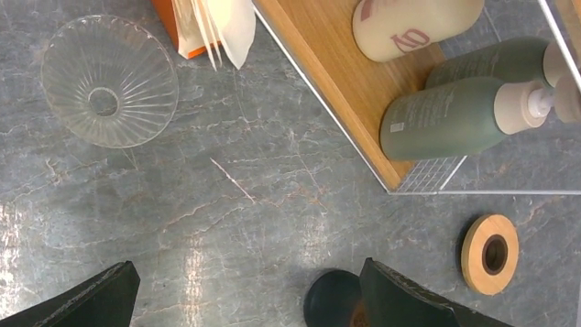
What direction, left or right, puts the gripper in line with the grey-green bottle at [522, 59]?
Right
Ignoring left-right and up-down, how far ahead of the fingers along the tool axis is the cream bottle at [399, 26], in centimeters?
About 32.8 cm
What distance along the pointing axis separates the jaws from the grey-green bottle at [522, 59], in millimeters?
About 302 mm
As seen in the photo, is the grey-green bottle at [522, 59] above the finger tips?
Yes
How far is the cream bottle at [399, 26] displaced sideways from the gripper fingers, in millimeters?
Right: 153 mm
